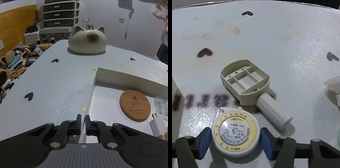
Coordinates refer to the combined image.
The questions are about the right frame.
Side to side, the width of the round tape measure at (236, 137) is about 4 cm.
Relative to the camera, the round tape measure at (236, 137) sits at a depth of 13 cm.
